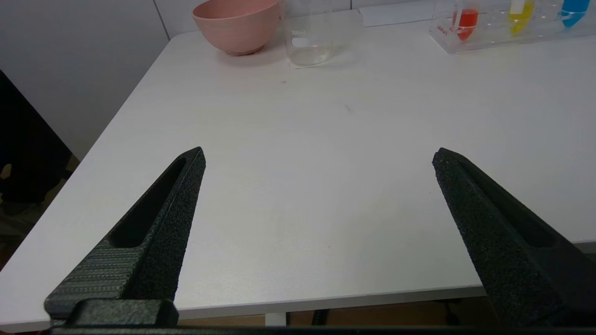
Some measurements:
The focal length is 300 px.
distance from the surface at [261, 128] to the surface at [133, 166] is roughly 15cm
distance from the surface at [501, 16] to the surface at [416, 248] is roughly 41cm
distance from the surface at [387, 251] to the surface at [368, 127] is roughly 15cm
